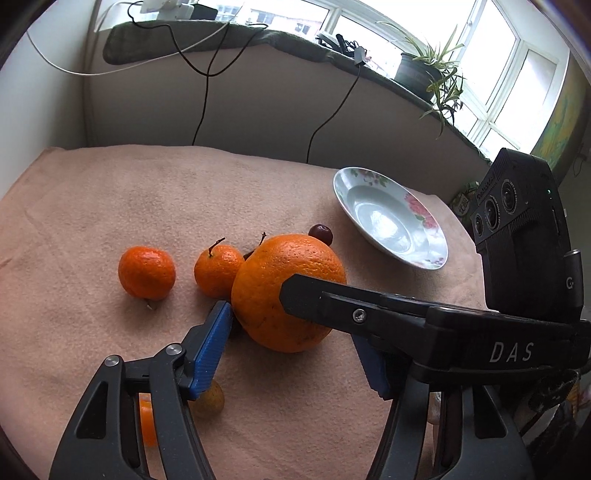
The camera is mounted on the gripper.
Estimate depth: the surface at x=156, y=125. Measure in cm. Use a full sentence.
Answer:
In this image, the depth of the surface at x=156, y=125 is roughly 33.0 centimeters.
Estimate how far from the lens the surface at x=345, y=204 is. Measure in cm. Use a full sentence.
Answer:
Along the camera's viewing axis, the surface at x=345, y=204 is 25.0 centimeters out.
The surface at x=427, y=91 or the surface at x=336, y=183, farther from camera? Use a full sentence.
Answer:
Between the surface at x=427, y=91 and the surface at x=336, y=183, the greater distance from the camera belongs to the surface at x=427, y=91.
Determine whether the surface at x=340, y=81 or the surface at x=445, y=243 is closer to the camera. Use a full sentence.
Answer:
Depth-wise, of the surface at x=340, y=81 and the surface at x=445, y=243, the nearer is the surface at x=445, y=243.
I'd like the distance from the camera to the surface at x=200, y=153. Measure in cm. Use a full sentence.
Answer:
Along the camera's viewing axis, the surface at x=200, y=153 is 26.1 centimeters out.
